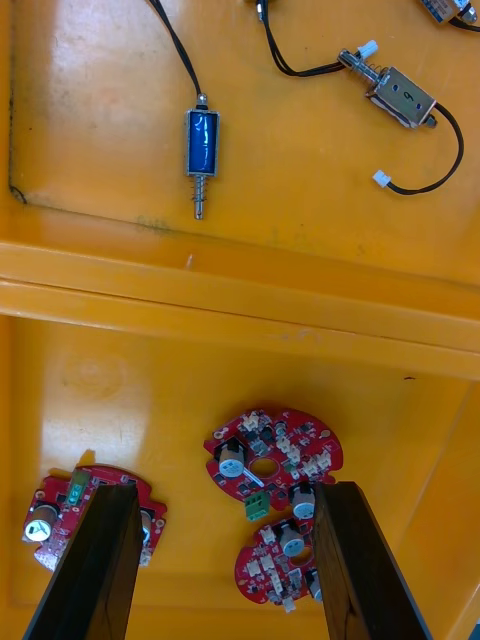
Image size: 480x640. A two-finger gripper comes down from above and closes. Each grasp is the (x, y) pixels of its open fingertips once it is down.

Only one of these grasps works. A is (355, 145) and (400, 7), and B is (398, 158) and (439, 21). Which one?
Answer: A

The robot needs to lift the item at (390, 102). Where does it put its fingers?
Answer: [[352, 118], [407, 54]]

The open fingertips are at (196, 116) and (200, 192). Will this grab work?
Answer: No

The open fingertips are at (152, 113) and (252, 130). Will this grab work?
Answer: Yes

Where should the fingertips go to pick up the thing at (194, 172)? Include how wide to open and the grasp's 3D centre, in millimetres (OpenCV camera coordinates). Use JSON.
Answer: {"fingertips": [[165, 165], [236, 170]], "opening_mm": 37, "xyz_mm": [-15, -74, 203]}

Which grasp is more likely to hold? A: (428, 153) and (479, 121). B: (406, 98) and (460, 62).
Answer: A

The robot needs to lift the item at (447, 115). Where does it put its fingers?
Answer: [[430, 145], [472, 116]]

